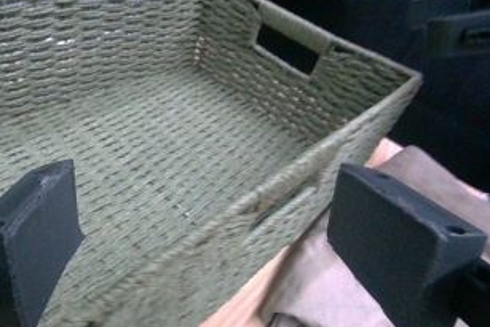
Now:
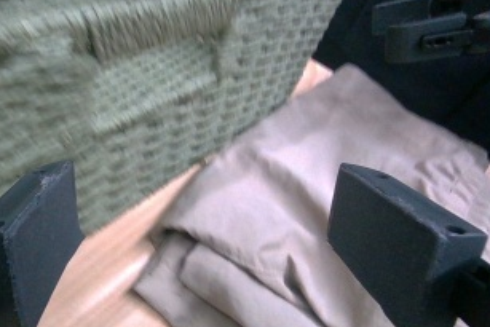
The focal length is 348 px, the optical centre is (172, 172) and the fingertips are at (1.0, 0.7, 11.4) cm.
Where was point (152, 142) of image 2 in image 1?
[266, 243]
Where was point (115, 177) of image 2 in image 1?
[239, 272]
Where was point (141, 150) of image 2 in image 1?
[258, 250]
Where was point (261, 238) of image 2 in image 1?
out of view
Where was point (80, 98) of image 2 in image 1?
[240, 235]
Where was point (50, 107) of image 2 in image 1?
[225, 246]
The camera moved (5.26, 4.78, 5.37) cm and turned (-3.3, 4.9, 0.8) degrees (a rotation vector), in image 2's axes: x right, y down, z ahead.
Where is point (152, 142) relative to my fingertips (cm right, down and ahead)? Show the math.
Same point in image 1: (266, 243)
Lens distortion: small
With the camera's turn undone = (266, 243) rotated by (3.3, -4.9, -0.8) degrees = (235, 220)
Disparity in x = 235 - 152 = 83 px
Pixels from centre = 235 - 172 = 63 px
Depth = (focal length * move right - pixels from centre * move ahead) / disparity = (348 * 5.26 - 63 * 5.37) / 83 = (1830.48 - 338.31) / 83 = 1492.17 / 83 = 18.0 cm
Right of the camera = (x - centre x) * depth / focal length = (152 - 172) * 18.0 / 348 = -1.0 cm
Down from the camera = (y - centre y) * depth / focal length = (142 - 172) * 18.0 / 348 = -1.6 cm
From the fingertips = (right, down, depth) - fingertips = (-1.0, -1.6, 18.0) - (1.0, 0.7, 11.4) = (-2.0, -2.3, 6.6) cm
Is that point where the fingertips would close? no
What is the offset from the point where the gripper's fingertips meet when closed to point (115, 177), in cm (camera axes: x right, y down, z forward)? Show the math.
Same point in image 1: (239, 272)
Lens distortion: small
With the camera's turn undone = (239, 272) rotated by (3.3, -4.9, -0.8) degrees = (209, 249)
Disparity in x = 209 - 115 = 94 px
Pixels from centre = 209 - 172 = 37 px
Depth = (focal length * move right - pixels from centre * move ahead) / disparity = (348 * 5.26 - 37 * 5.37) / 94 = (1830.48 - 198.69) / 94 = 1631.79 / 94 = 17.4 cm
Right of the camera = (x - centre x) * depth / focal length = (115 - 172) * 17.4 / 348 = -2.9 cm
Down from the camera = (y - centre y) * depth / focal length = (177 - 172) * 17.4 / 348 = 0.2 cm
From the fingertips = (right, down, depth) - fingertips = (-2.9, 0.2, 17.4) - (1.0, 0.7, 11.4) = (-3.9, -0.5, 6.0) cm
Is that point where the fingertips would close? no
